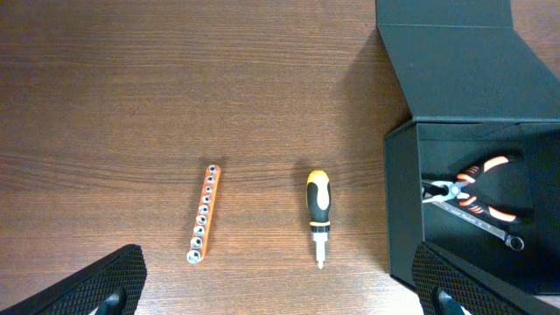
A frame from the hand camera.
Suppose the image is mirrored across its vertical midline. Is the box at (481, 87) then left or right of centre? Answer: left
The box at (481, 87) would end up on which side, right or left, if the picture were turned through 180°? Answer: left
